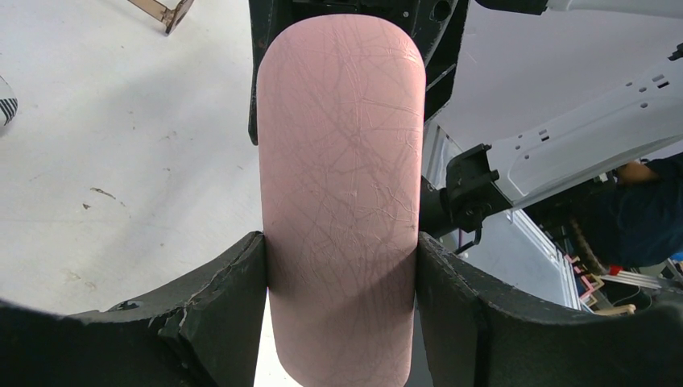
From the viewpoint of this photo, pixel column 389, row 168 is 4.6 inches away.
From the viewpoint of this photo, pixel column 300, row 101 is 4.6 inches away.
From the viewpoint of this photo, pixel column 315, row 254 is 4.8 inches away.
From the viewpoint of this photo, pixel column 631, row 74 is 23.8 inches away.
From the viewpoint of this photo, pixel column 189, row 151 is 13.4 inches away.
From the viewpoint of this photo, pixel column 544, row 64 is 24.8 inches away.
